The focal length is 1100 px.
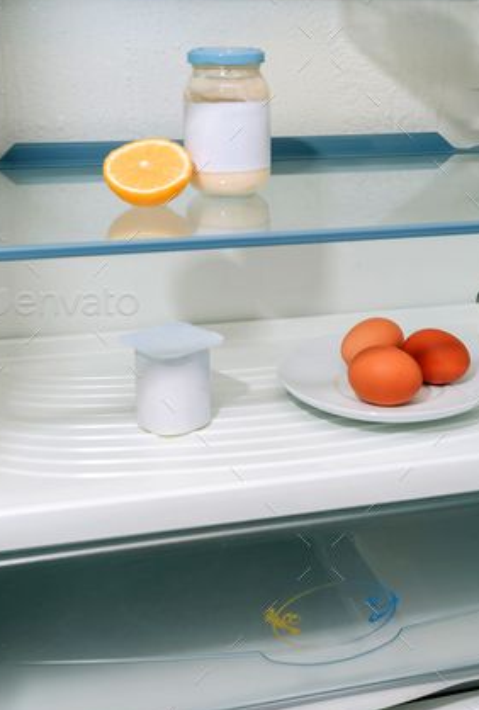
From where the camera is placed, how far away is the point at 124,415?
1.29 m

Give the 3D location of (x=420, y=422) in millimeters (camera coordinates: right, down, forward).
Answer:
(204, 75, 1241)

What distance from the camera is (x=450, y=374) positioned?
50.6 inches

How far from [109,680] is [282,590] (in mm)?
204

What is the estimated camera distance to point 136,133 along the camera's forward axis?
4.94ft

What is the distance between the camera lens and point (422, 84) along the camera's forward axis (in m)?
1.57

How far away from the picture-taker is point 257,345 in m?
1.51

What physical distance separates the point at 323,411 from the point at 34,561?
366 mm

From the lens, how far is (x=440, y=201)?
55.7 inches

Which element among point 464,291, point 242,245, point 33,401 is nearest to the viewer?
point 242,245

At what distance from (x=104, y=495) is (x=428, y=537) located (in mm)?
398

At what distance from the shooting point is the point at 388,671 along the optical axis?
1.20 m

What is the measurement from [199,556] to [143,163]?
42 cm

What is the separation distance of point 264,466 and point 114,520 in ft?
0.54

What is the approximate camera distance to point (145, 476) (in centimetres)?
114

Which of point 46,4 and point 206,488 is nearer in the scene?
point 206,488

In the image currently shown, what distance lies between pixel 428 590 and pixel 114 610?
0.36 m

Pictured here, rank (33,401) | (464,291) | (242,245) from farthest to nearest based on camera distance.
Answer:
(464,291) → (33,401) → (242,245)

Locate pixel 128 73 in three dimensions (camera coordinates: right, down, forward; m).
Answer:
(-0.15, -0.38, 1.48)

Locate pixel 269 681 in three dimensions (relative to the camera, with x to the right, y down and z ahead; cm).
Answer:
(3, 34, 119)

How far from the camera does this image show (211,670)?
3.90 ft

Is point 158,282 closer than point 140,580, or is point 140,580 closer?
point 140,580
